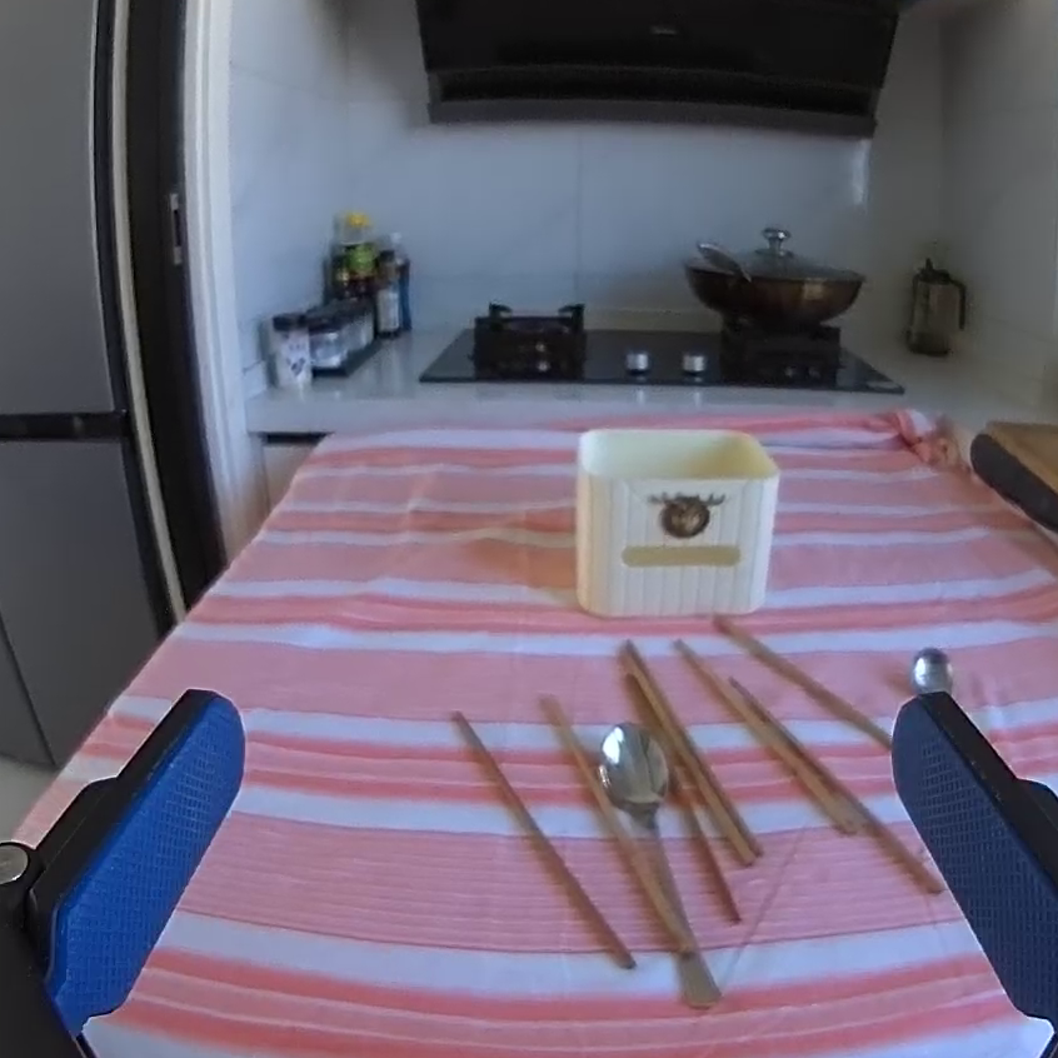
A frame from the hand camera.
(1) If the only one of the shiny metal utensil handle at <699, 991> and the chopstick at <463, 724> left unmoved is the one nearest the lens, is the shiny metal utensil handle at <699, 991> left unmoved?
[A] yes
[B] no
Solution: A
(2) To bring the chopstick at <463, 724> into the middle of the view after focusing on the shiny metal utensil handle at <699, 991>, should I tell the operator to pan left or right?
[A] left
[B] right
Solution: A
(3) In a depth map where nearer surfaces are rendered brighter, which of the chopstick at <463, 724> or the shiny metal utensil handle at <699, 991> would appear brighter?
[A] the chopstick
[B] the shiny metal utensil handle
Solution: B
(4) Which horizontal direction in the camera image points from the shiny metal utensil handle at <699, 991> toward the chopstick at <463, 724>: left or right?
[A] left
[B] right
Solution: A
